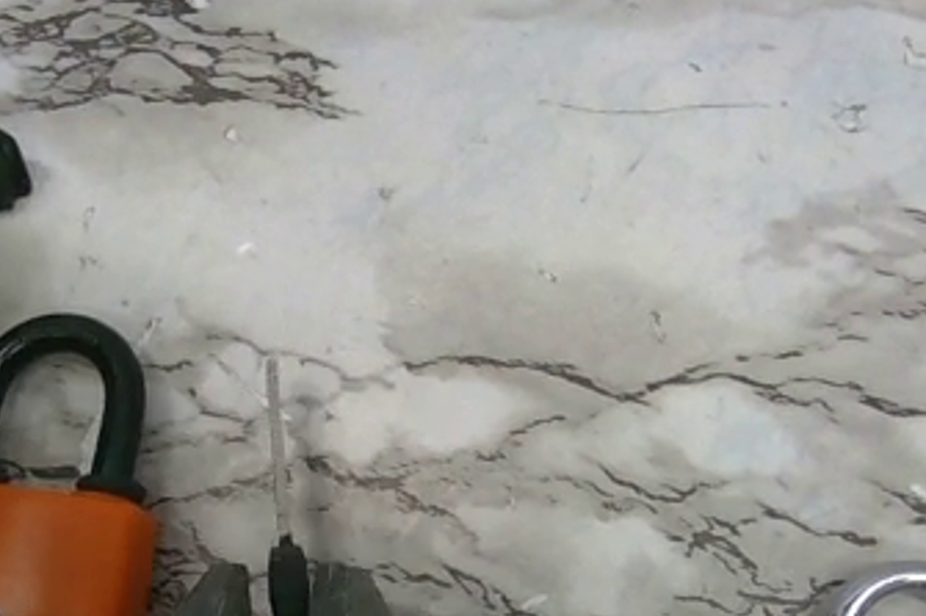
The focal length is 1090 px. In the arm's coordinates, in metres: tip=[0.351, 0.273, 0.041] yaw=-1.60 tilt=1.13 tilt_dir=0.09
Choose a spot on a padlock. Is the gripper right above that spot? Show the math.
Padlock: pixel (62, 559)
Where the gripper would land: (301, 592)
Offset right in the image ≈ -0.035 m
Offset up in the image ≈ 0.006 m
Image right, in the arm's axes = (cos(yaw), sin(yaw)) = (cos(-1.60), sin(-1.60)) = (-0.029, -1.000)
Image up, in the arm's axes = (-sin(yaw), cos(yaw)) = (1.000, -0.029)
Move = offset right · image right + offset up · image up = -0.035 · (-0.029, -1.000) + 0.006 · (1.000, -0.029) = (0.007, 0.035) m
Goal = tip + move = (0.351, 0.273) + (0.007, 0.035) = (0.358, 0.308) m
Length of the move = √(0.007² + 0.035²) = 0.036 m
Lined up (within 0.02 m)? 0.036 ≥ 0.02, so no
